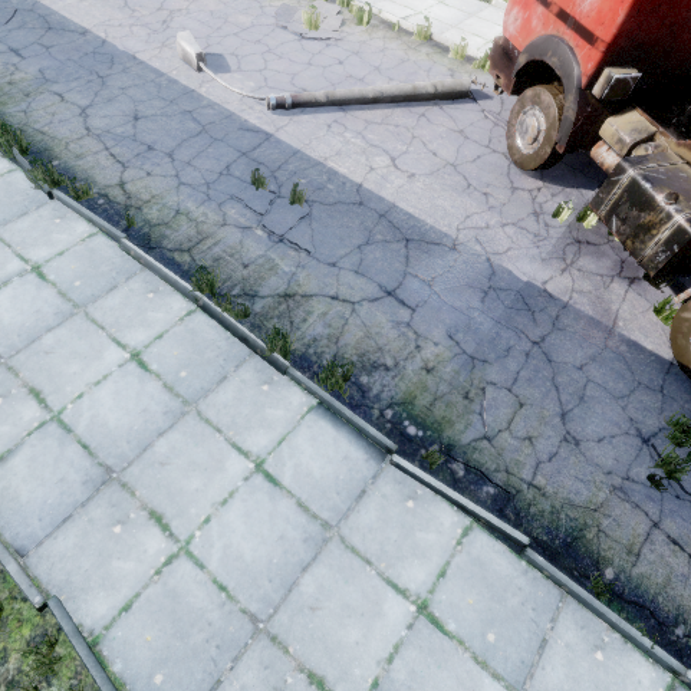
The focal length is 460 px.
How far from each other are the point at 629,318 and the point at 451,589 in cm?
449

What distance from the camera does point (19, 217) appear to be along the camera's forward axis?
6224 millimetres

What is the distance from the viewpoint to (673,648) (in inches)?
170

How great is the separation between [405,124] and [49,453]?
7.80 m

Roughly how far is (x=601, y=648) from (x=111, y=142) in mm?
9148

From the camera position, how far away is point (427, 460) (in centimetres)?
500

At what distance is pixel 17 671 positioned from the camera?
359cm

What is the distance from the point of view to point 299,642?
13.0 feet

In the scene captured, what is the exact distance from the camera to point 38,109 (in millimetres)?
7631

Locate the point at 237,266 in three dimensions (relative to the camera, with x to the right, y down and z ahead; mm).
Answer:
(-1487, -1081, 6195)

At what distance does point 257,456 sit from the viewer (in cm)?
479

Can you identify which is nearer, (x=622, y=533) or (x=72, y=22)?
(x=622, y=533)

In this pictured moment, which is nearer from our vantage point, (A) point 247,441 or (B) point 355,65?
(A) point 247,441

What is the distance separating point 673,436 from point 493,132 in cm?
612

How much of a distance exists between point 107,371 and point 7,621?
243cm

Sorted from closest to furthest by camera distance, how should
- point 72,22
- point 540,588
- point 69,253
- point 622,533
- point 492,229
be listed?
point 540,588
point 622,533
point 69,253
point 492,229
point 72,22

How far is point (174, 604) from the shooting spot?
3.98 m

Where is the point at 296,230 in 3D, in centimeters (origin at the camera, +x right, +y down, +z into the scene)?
(-73, -168, 665)

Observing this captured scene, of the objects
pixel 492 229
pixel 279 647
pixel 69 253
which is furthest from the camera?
pixel 492 229

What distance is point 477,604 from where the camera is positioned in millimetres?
4300

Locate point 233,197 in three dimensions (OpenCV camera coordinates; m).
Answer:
(-1.74, -2.28, 6.95)

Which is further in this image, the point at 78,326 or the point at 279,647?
the point at 78,326

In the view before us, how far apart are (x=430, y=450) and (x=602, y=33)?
227 inches
